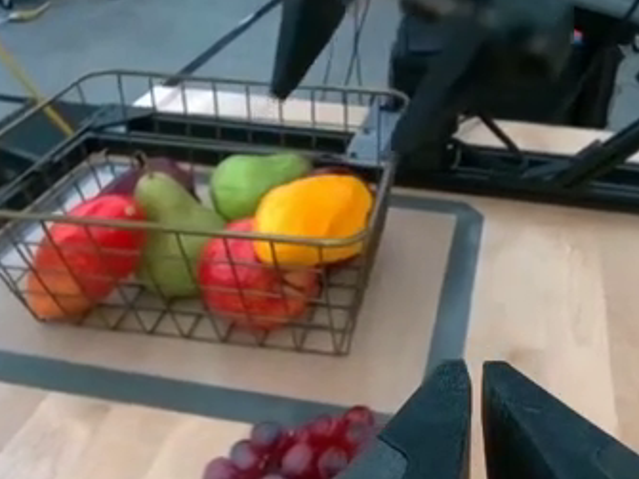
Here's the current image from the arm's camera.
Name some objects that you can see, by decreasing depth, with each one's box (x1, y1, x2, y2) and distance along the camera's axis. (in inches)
- purple plum: [101, 156, 198, 200], 19.7 in
- green pear: [210, 153, 311, 221], 19.4 in
- green pear: [134, 172, 225, 298], 17.4 in
- red apple: [198, 219, 320, 330], 16.2 in
- yellow bell pepper: [254, 174, 374, 265], 15.1 in

